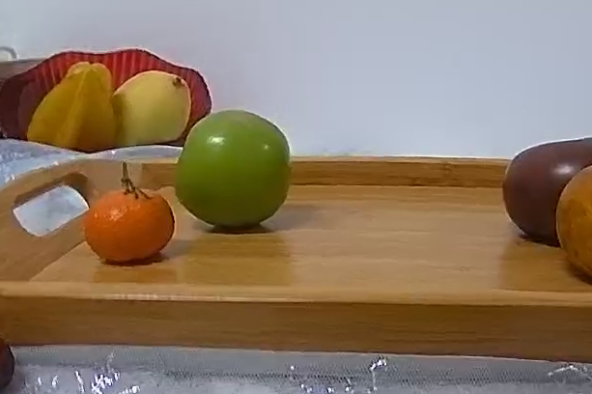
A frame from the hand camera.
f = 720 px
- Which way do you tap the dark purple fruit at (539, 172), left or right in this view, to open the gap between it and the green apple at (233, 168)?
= right
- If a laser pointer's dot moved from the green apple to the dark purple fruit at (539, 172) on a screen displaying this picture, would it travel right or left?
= right
